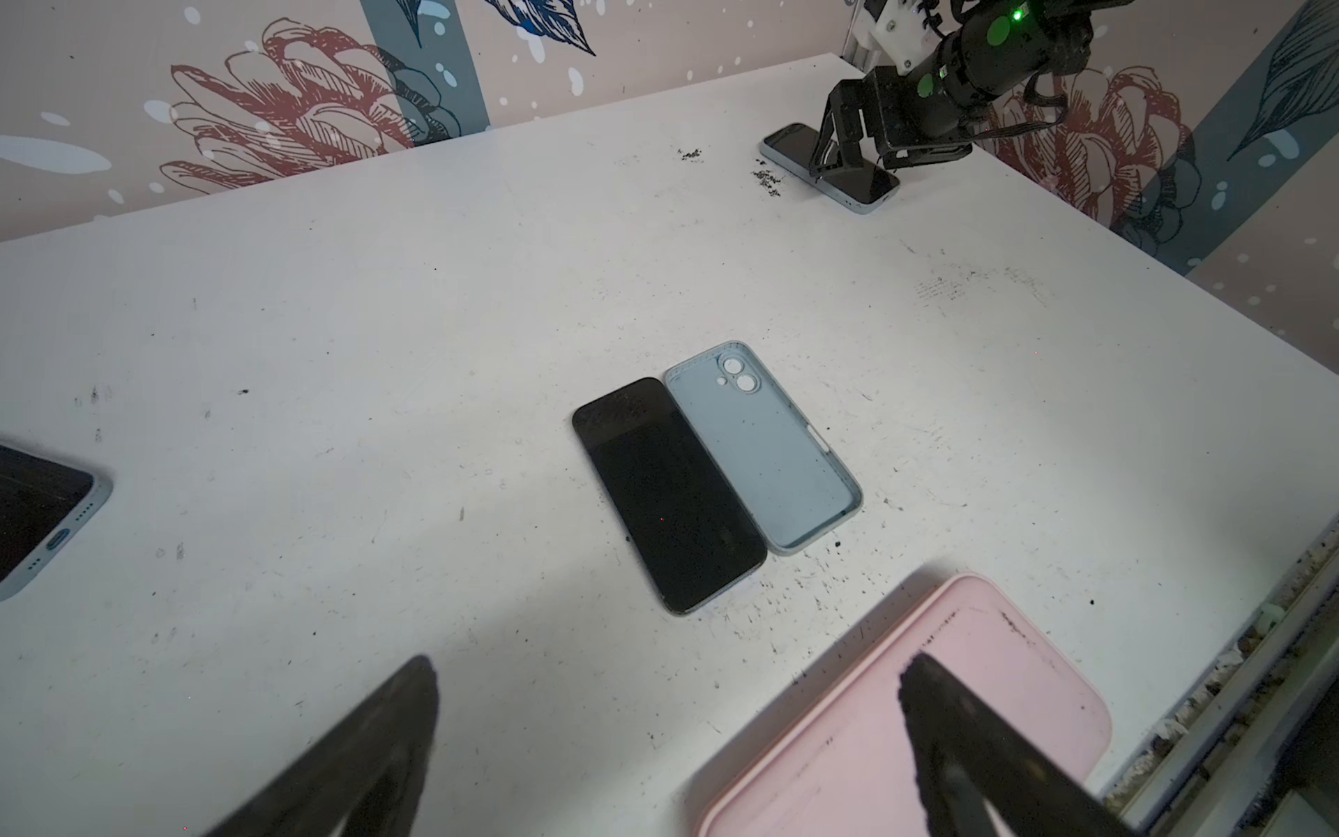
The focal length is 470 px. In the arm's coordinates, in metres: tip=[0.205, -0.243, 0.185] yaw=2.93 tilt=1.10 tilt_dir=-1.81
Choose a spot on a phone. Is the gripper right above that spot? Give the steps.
Phone: at (685, 518)
Going straight down, the gripper lands at: (642, 739)
Error right in the image ≈ 0.025 m
Error up in the image ≈ 0.108 m
Image right, in the arm's axes = (cos(yaw), sin(yaw)) = (cos(2.93), sin(2.93)) = (-0.978, 0.210)
Image up, in the arm's axes = (-sin(yaw), cos(yaw)) = (-0.210, -0.978)
Move = error right × image right + error up × image up = 0.025 × (-0.978, 0.210) + 0.108 × (-0.210, -0.978) = (-0.047, -0.100) m
New position = tip + move = (0.205, -0.243) + (-0.047, -0.100) = (0.158, -0.343) m
Distance to move = √((-0.047)² + (-0.100)²) = 0.110 m
Lined up (within 0.02 m)? 0.110 ≥ 0.02, so no
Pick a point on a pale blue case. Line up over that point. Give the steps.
Pale blue case: at (797, 489)
Going straight down, the gripper lands at: (642, 739)
Error right in the image ≈ 0.100 m
Error up in the image ≈ 0.130 m
Image right, in the arm's axes = (cos(yaw), sin(yaw)) = (cos(2.93), sin(2.93)) = (-0.978, 0.210)
Image up, in the arm's axes = (-sin(yaw), cos(yaw)) = (-0.210, -0.978)
Move = error right × image right + error up × image up = 0.100 × (-0.978, 0.210) + 0.130 × (-0.210, -0.978) = (-0.125, -0.106) m
New position = tip + move = (0.205, -0.243) + (-0.125, -0.106) = (0.080, -0.349) m
Distance to move = √((-0.125)² + (-0.106)²) = 0.164 m
Lined up to begin with (within 0.02 m)? 0.164 ≥ 0.02, so no
